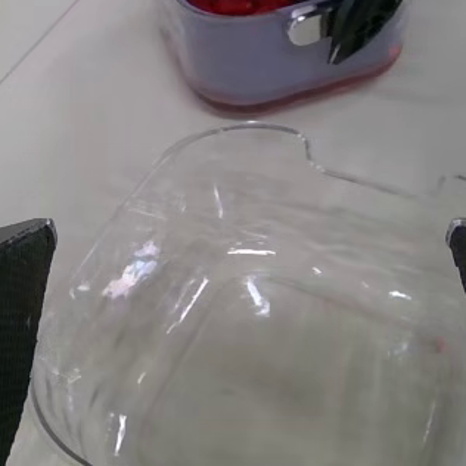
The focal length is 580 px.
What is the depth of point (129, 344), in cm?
25.6
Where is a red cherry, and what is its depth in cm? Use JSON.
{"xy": [236, 2], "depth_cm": 39.3}
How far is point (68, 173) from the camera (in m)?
0.337
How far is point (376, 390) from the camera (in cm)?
23.3
